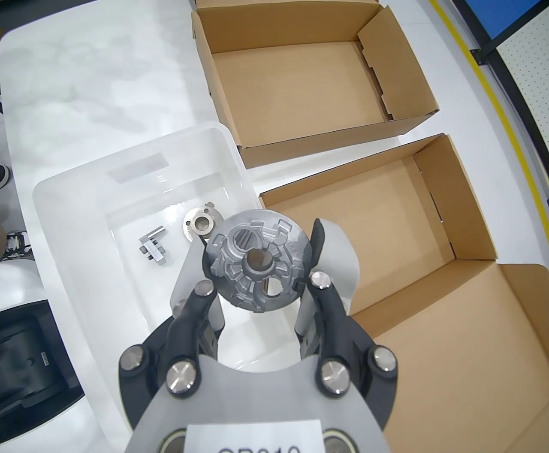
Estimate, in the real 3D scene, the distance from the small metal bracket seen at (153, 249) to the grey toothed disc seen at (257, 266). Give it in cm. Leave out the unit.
21.9
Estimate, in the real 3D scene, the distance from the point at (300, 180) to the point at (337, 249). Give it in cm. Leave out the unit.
17.2
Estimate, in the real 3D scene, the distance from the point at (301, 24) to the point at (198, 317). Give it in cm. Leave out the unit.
44.4
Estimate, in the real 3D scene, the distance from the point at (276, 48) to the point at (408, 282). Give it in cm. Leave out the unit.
44.5
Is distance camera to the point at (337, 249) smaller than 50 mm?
no
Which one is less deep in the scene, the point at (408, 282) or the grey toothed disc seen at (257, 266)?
grey toothed disc seen at (257, 266)
